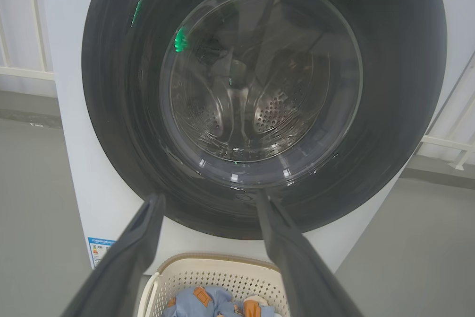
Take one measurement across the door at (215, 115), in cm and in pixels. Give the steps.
True size ≈ 45.4 cm
Edge pixels: (89, 115), (432, 115)
Size in pixels = 432 - 89 = 343 px
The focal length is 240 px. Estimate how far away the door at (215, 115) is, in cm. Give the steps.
Distance = focal length * true size / size in pixels = 240 * 45.4 / 343 = 31.8 cm
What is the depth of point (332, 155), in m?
0.374
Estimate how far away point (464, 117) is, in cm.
103.6
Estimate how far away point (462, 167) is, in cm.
112.3
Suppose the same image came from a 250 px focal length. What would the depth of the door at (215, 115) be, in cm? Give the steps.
Distance = focal length * true size / size in pixels = 250 * 45.4 / 343 = 33.1 cm
